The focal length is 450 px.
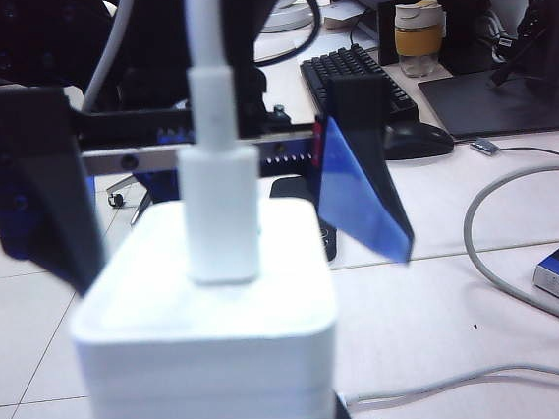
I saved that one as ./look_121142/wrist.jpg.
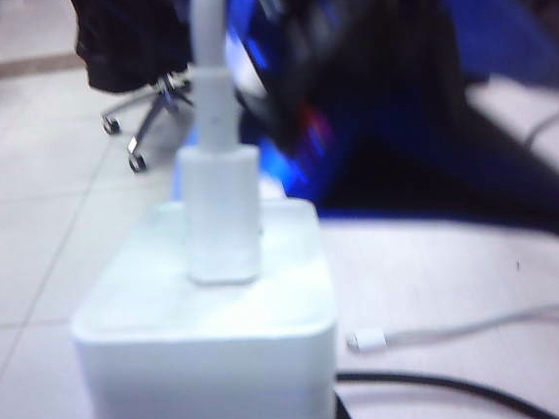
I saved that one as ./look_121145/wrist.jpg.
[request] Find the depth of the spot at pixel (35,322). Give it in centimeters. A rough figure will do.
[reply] 136 centimeters.
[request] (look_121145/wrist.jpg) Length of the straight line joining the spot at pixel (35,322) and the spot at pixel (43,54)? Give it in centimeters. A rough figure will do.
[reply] 217 centimeters.
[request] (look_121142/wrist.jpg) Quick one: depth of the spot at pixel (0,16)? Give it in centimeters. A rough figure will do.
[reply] 19 centimeters.
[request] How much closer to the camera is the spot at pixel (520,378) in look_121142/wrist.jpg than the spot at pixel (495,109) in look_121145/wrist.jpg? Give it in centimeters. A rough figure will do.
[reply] 21 centimeters.
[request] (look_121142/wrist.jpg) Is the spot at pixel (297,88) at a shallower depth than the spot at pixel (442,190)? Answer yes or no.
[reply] No.
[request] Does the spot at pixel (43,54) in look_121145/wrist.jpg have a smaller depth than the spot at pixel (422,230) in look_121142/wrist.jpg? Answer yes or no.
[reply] No.
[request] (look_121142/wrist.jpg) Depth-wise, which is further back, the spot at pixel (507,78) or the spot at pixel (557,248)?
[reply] The spot at pixel (507,78).
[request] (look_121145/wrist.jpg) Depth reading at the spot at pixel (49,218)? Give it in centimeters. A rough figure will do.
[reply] 172 centimeters.
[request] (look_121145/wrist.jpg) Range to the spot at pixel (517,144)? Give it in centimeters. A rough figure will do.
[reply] 11 centimeters.
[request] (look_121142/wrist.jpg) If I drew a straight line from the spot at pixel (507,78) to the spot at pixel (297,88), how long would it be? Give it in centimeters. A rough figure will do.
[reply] 39 centimeters.
